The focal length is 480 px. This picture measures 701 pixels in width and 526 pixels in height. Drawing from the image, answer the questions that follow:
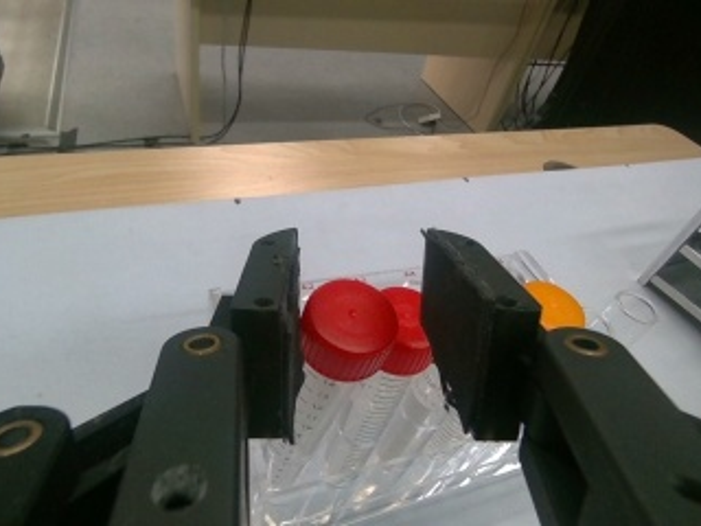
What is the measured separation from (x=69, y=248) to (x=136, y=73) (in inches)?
74.06

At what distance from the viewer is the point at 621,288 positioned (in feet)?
1.17

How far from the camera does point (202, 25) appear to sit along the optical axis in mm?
1316

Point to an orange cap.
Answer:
[550, 303]

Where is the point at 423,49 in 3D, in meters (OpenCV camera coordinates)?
(0.236, -0.696, 1.570)

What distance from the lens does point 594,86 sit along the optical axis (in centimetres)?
140.1

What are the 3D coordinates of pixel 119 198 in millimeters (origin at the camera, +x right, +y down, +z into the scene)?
(-173, -48, 343)

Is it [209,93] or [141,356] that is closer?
[141,356]

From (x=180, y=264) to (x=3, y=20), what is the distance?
2427 millimetres

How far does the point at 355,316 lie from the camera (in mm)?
103

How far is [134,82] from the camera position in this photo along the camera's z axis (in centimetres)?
179.8

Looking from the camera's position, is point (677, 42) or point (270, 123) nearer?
point (677, 42)

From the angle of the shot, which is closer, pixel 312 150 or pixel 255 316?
pixel 255 316

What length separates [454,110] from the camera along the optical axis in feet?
6.72

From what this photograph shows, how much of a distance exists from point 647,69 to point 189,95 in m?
1.30

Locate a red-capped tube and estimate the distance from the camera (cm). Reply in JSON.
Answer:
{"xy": [349, 316], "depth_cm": 10.2}

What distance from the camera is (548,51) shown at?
1.69 meters

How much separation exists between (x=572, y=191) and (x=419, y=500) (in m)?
0.33

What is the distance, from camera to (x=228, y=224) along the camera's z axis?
0.32 metres
